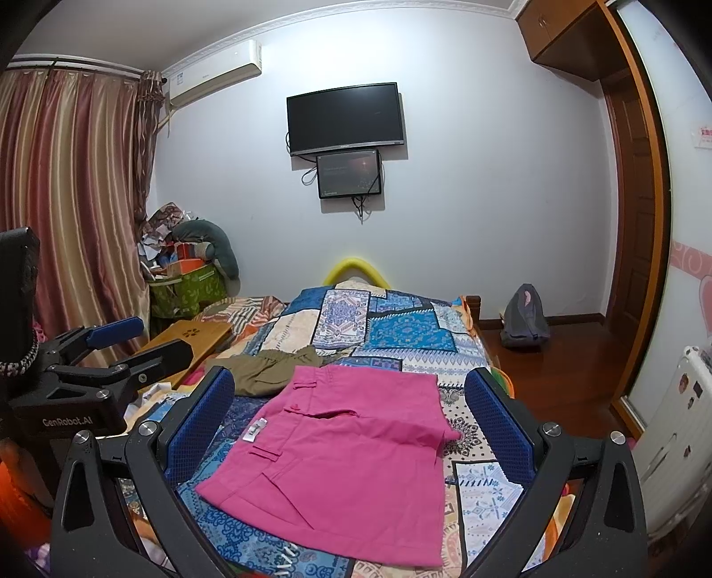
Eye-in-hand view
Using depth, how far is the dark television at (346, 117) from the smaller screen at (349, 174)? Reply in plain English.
Around 0.40 meters.
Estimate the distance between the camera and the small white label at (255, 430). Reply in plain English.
Around 0.39 meters.
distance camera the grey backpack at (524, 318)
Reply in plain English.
I'd estimate 1.46 meters.
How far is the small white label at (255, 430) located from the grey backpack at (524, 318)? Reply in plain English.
1.65 meters
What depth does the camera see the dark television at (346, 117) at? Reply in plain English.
Close to 1.47 meters.
